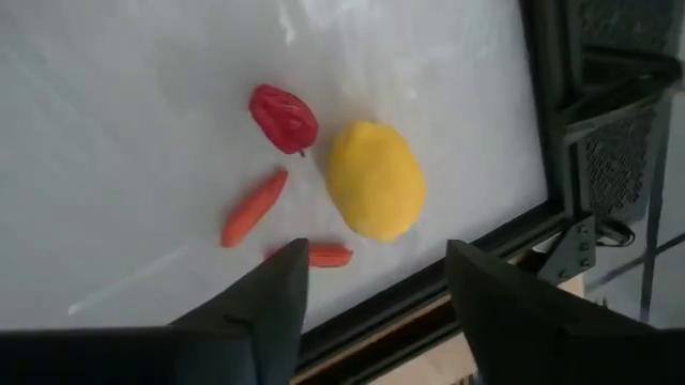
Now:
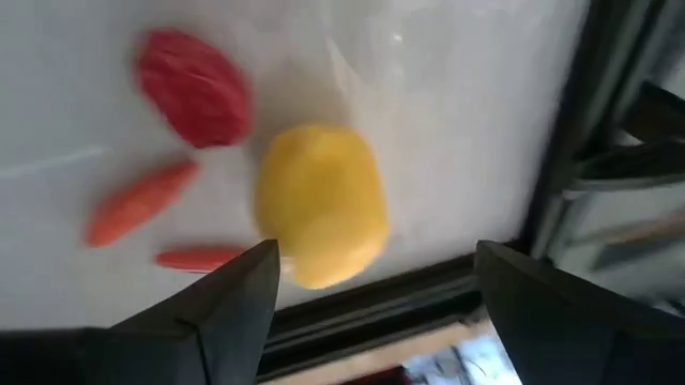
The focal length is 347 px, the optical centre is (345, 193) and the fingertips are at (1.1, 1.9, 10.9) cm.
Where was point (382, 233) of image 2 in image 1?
[420, 194]
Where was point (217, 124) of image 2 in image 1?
[300, 133]
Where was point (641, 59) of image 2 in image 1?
[570, 31]
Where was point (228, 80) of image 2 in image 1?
[302, 105]
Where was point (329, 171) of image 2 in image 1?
[374, 145]
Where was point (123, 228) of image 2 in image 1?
[246, 229]
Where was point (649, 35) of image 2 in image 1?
[568, 15]
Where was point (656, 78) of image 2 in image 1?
[592, 41]
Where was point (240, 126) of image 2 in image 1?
[313, 131]
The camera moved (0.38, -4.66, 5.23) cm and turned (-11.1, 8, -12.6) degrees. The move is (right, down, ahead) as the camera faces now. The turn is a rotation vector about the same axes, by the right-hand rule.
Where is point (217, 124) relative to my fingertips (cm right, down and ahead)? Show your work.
Match in image 1: (300, 133)
Lens distortion: small
Without the rotation = (300, 133) rotated by (11.1, -8, 12.6) degrees = (269, 43)
Disparity in y = 43 - 124 = -81 px
Pixels from centre = 43 - 193 = -150 px
Depth = (focal length × move down - pixels from centre × move ahead) / disparity = (347 × (-4.66) - (-150) × 5.23) / (-81) = (-1617.02 - (-784.5)) / (-81) = -832.52 / (-81) = 10.3 cm
Right of the camera = (x - centre x) × depth / focal length = (217 - 345) × 10.3 / 347 = -3.8 cm
Down from the camera = (y - centre y) × depth / focal length = (124 - 193) × 10.3 / 347 = -2.0 cm
From the fingertips = (right, down, depth) - fingertips = (-3.8, -2.0, 10.3) - (1.1, 1.9, 10.9) = (-4.9, -3.9, -0.6) cm
Would closing now pinch that exact spot? no
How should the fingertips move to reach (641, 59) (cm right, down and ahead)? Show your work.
Match in image 1: (570, 31)
Lens distortion: small
Without the rotation = (570, 31) rotated by (11.1, -8, 12.6) degrees = (561, 11)
Disparity in x = 561 - 641 = -80 px
Pixels from centre = 561 - 345 = 216 px
Depth = (focal length × move right - pixels from centre × move ahead) / disparity = (347 × 0.38 - 216 × 5.23) / (-80) = (131.86 - 1129.68) / (-80) = -997.82 / (-80) = 12.5 cm
Right of the camera ≈ 10.8 cm
Down from the camera ≈ -4.9 cm
From the fingertips = (right, down, depth) - fingertips = (10.8, -4.9, 12.5) - (1.1, 1.9, 10.9) = (9.7, -6.8, 1.6) cm
Would closing now pinch that exact spot? no
